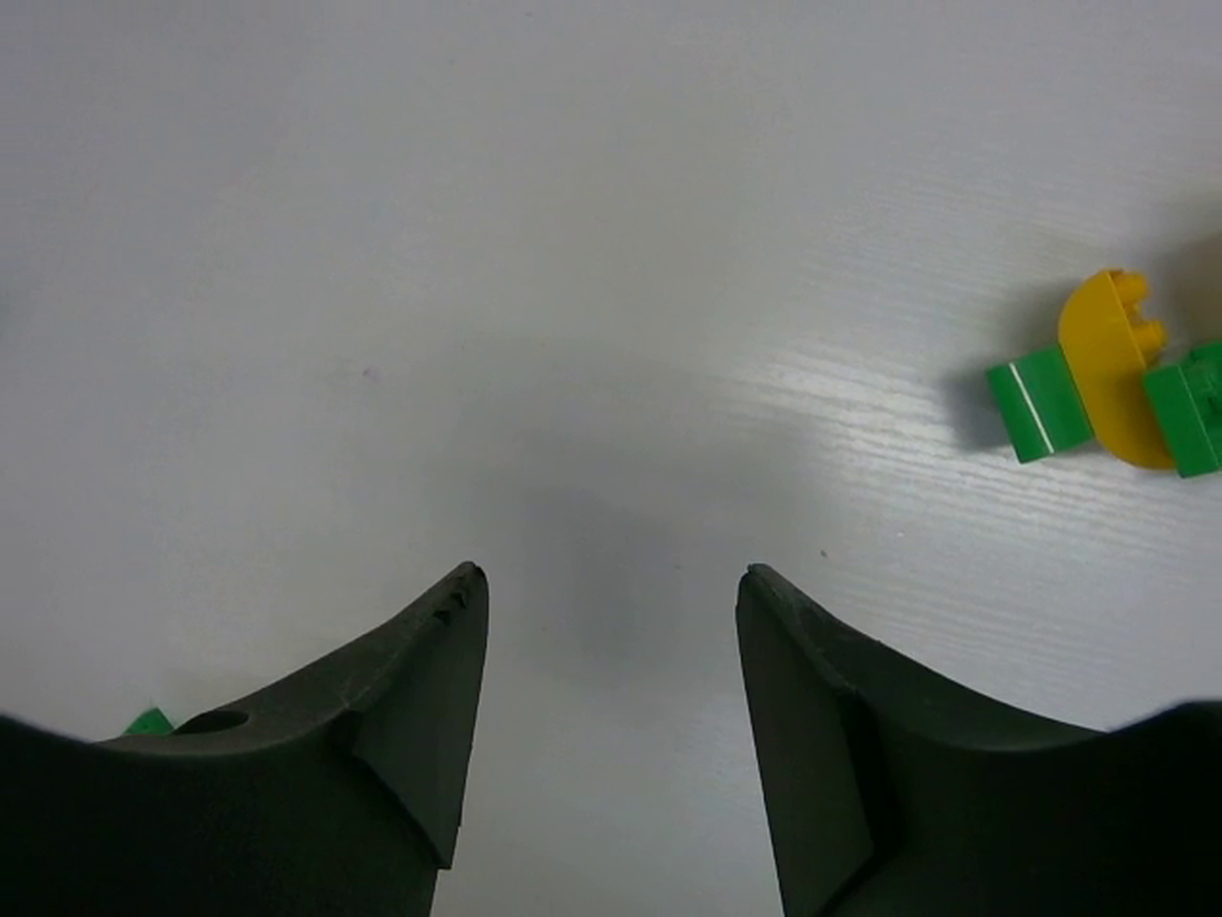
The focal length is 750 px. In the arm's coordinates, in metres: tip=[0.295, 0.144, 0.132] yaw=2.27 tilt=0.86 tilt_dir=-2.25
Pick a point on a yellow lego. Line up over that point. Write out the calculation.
Yellow lego: at (1110, 344)
Going straight down, the gripper lands at: (696, 520)
Error right in the picture ≈ 0.130 m
Error up in the picture ≈ 0.057 m
Picture right, in the arm's axes = (cos(yaw), sin(yaw)) = (cos(2.27), sin(2.27)) = (-0.644, 0.765)
Picture up, in the arm's axes = (-sin(yaw), cos(yaw)) = (-0.765, -0.644)
Move = error right × picture right + error up × picture up = 0.130 × (-0.644, 0.765) + 0.057 × (-0.765, -0.644) = (-0.127, 0.063) m
Goal = tip + move = (0.295, 0.144) + (-0.127, 0.063) = (0.168, 0.207) m
Length of the move = √((-0.127)² + 0.063²) = 0.142 m
Lined up before the move (within 0.02 m)? 0.142 ≥ 0.02, so no
